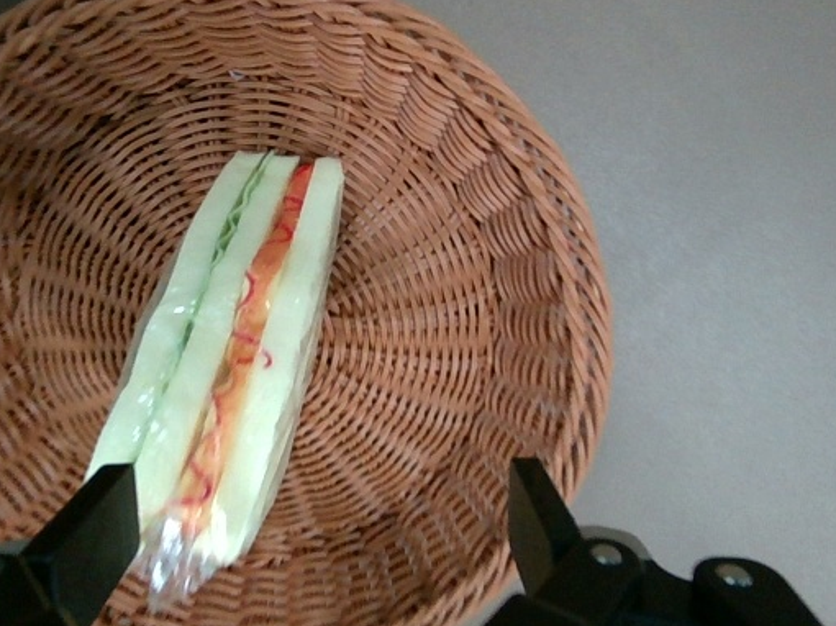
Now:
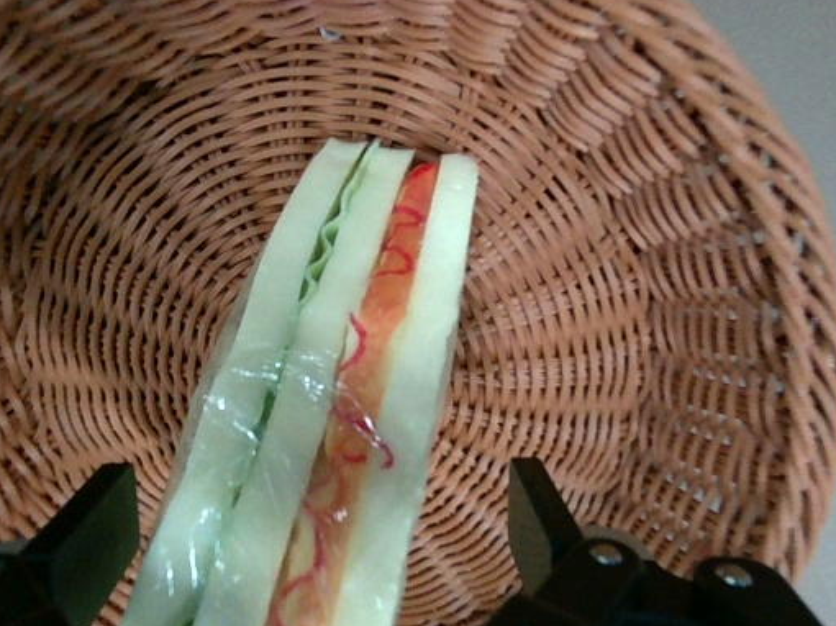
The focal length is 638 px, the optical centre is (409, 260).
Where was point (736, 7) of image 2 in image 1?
[538, 39]
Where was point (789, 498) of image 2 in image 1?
[576, 392]
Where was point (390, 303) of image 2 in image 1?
[272, 260]
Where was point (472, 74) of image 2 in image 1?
[343, 98]
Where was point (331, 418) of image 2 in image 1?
[231, 338]
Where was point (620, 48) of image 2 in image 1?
[425, 78]
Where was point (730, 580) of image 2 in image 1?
on the gripper
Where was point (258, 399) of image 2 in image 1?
[181, 326]
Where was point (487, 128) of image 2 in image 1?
[357, 138]
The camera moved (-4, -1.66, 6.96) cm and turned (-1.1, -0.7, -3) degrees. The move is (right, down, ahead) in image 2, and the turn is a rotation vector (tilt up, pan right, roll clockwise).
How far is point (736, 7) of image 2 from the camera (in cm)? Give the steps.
In image 1: (538, 39)
Lens distortion: small
Without the rotation = (538, 39) rotated by (1.1, 0.7, 3) degrees = (559, 32)
Shift in x = 559 - 736 = -177 px
Pixels from centre = 559 - 409 = 150 px
Depth = (focal length · move right - pixels from centre · move ahead) / shift = (638 · (-4) - 150 · 6.96) / (-177) = (-2552 - 1044) / (-177) = -3596 / (-177) = 20.3 cm
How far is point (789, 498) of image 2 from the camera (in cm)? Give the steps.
In image 1: (576, 392)
Lens distortion: small
Without the rotation = (576, 392) rotated by (1.1, 0.7, 3) degrees = (577, 388)
Shift in x = 577 - 789 = -212 px
Pixels from centre = 577 - 409 = 168 px
Depth = (focal length · move right - pixels from centre · move ahead) / shift = (638 · (-4) - 168 · 6.96) / (-212) = (-2552 - 1169.28) / (-212) = -3721.28 / (-212) = 17.6 cm
